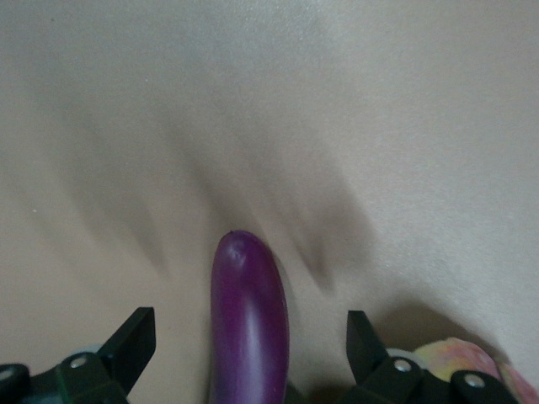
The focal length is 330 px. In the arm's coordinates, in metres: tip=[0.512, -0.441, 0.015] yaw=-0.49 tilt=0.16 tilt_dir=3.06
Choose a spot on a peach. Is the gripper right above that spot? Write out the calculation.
Peach: at (459, 357)
Going straight down, the gripper lands at: (251, 328)
Gap right in the picture ≈ 0.097 m
Gap up in the picture ≈ -0.005 m
Picture right, in the arm's axes = (cos(yaw), sin(yaw)) = (cos(-0.49), sin(-0.49)) = (0.882, -0.471)
Picture up, in the arm's axes = (-sin(yaw), cos(yaw)) = (0.471, 0.882)
Move = gap right · picture right + gap up · picture up = 0.097 · (0.882, -0.471) + (-0.005) · (0.471, 0.882) = (0.083, -0.050) m
New position = tip + move = (0.512, -0.441) + (0.083, -0.050) = (0.595, -0.491) m
Length of the move = √(0.083² + (-0.050)²) = 0.097 m
Lined up (within 0.02 m)? 0.097 ≥ 0.02, so no
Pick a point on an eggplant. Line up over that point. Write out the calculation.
Eggplant: at (250, 320)
Going straight down, the gripper lands at: (251, 328)
Gap right in the picture ≈ 0.005 m
Gap up in the picture ≈ 0.015 m
Picture right, in the arm's axes = (cos(yaw), sin(yaw)) = (cos(-0.49), sin(-0.49)) = (0.882, -0.471)
Picture up, in the arm's axes = (-sin(yaw), cos(yaw)) = (0.471, 0.882)
Move = gap right · picture right + gap up · picture up = 0.005 · (0.882, -0.471) + 0.015 · (0.471, 0.882) = (0.011, 0.011) m
New position = tip + move = (0.512, -0.441) + (0.011, 0.011) = (0.523, -0.430) m
Length of the move = √(0.011² + 0.011²) = 0.016 m
Lined up already (within 0.02 m)? 0.016 < 0.02, so yes
